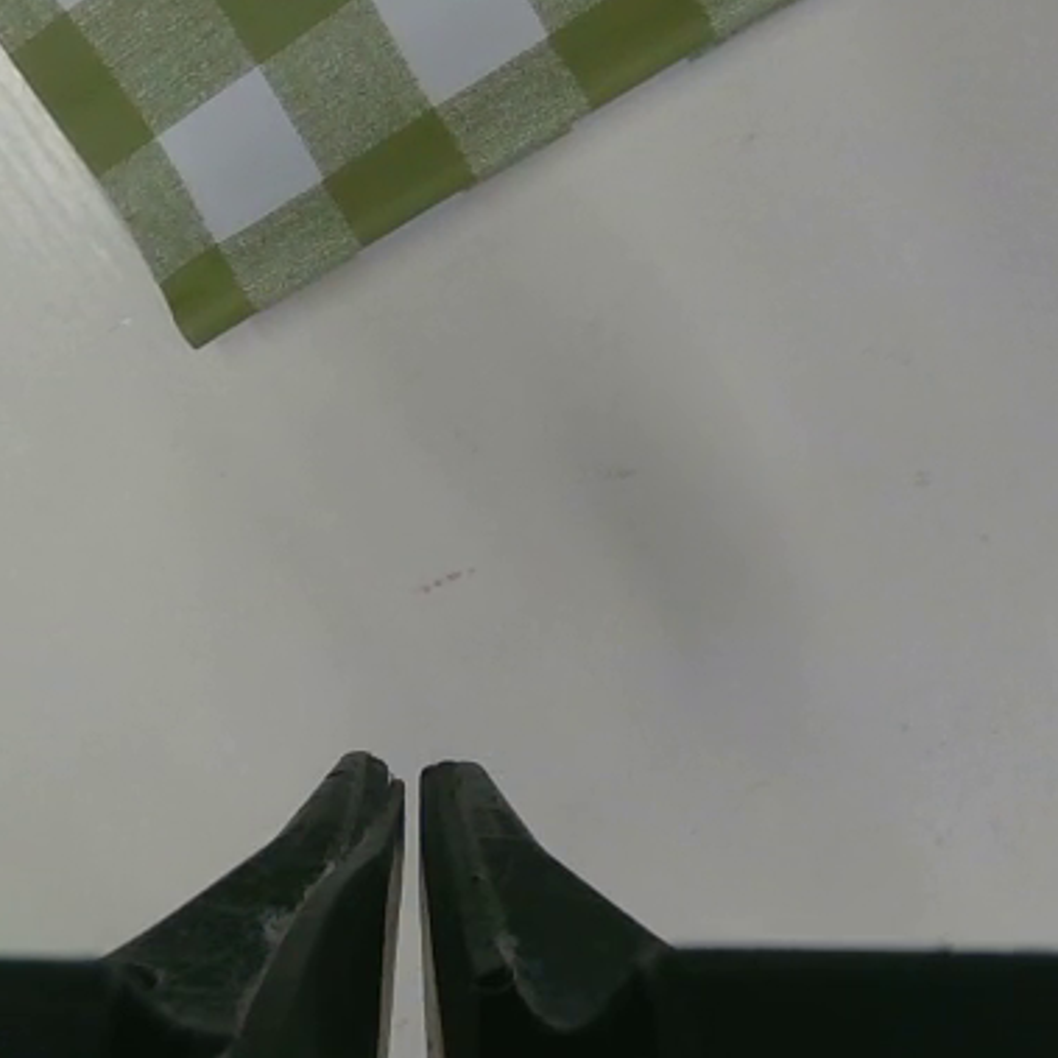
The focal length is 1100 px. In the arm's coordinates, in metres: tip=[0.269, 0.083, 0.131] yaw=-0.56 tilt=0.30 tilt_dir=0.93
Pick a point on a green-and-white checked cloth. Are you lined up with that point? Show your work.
Green-and-white checked cloth: at (269, 121)
Where the gripper would land: (403, 439)
Offset right in the image ≈ -0.024 m
Offset up in the image ≈ 0.067 m
Image right, in the arm's axes = (cos(yaw), sin(yaw)) = (cos(-0.56), sin(-0.56)) = (0.847, -0.531)
Image up, in the arm's axes = (-sin(yaw), cos(yaw)) = (0.531, 0.847)
Move = offset right * image right + offset up * image up = -0.024 * (0.847, -0.531) + 0.067 * (0.531, 0.847) = (0.015, 0.069) m
New position = tip + move = (0.269, 0.083) + (0.015, 0.069) = (0.284, 0.152) m
Distance to move = sqrt(0.015^2 + 0.069^2) = 0.071 m
Lined up (within 0.02 m)? 0.071 >= 0.02, so no
